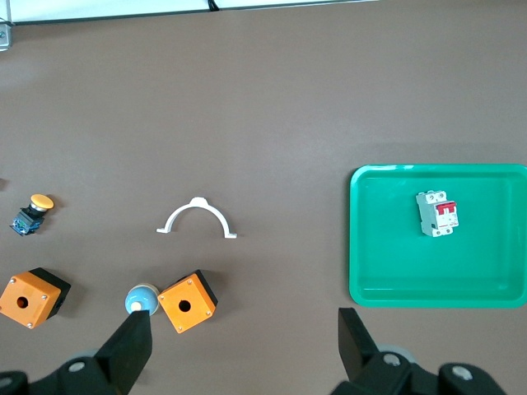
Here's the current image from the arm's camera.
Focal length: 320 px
Need depth of the white clip at 198,202 from the camera. 60 cm
Would a 4 cm slot accommodate the white circuit breaker at 438,211 widthwise? Answer yes or no. no
